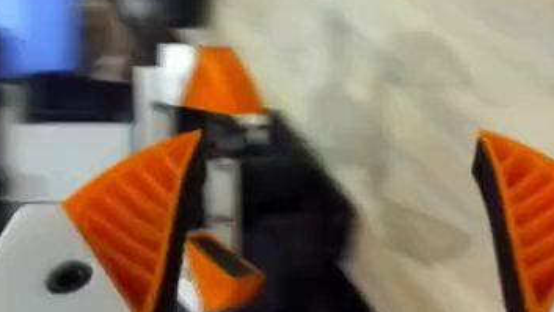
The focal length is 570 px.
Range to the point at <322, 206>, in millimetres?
Its depth is about 574 millimetres.
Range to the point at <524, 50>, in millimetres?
It's roughly 336 millimetres from the lens.
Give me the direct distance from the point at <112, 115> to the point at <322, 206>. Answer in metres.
I'd say 0.235 metres.
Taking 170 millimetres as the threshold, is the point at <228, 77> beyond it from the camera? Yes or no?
Yes.
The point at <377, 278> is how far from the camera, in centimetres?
Depth: 52.3 centimetres.
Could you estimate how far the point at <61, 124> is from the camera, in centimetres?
The camera is 41.9 centimetres from the point at <61, 124>.
